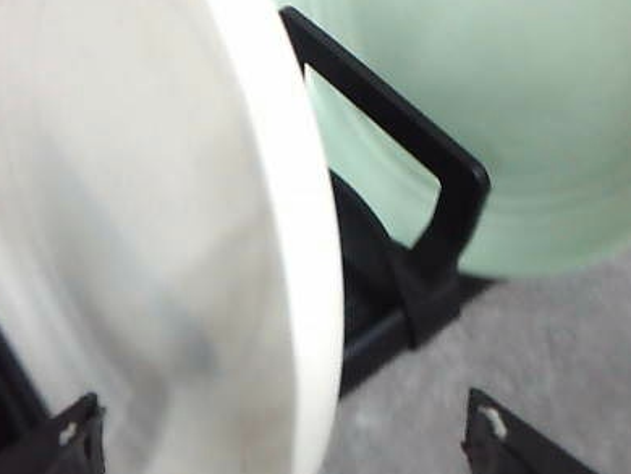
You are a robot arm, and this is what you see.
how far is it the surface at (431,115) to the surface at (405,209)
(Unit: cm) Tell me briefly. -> Approximately 4.1 cm.
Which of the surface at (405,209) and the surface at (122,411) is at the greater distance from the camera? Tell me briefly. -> I'd go with the surface at (405,209).
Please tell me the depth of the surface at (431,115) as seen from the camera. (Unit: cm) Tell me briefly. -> The camera is 30.5 cm from the surface at (431,115).
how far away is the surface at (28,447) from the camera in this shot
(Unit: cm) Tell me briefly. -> Approximately 10.3 cm.
